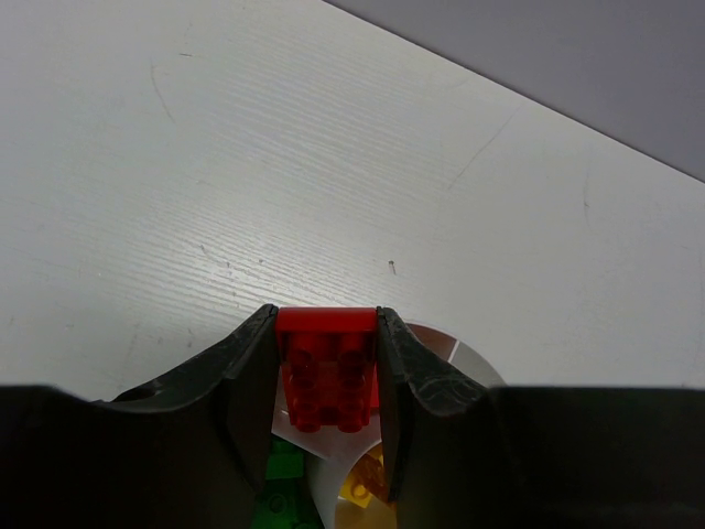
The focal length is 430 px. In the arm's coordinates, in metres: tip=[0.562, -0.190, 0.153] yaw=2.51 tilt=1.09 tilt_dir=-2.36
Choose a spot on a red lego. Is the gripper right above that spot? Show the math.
Red lego: at (326, 344)
Going straight down, the gripper lands at: (328, 317)
Gap right in the image: about -0.004 m
Gap up in the image: about -0.009 m
Image right, in the arm's axes = (cos(yaw), sin(yaw)) = (cos(2.51), sin(2.51)) = (-0.807, 0.590)
Image up, in the arm's axes = (-sin(yaw), cos(yaw)) = (-0.590, -0.807)
Move = gap right * image right + gap up * image up = -0.004 * (-0.807, 0.590) + (-0.009) * (-0.590, -0.807) = (0.009, 0.005) m
Target = tip + move = (0.562, -0.190) + (0.009, 0.005) = (0.571, -0.185) m
Length of the move = sqrt(0.009^2 + 0.005^2) = 0.010 m
Lined up (within 0.02 m)? 0.010 < 0.02, so yes
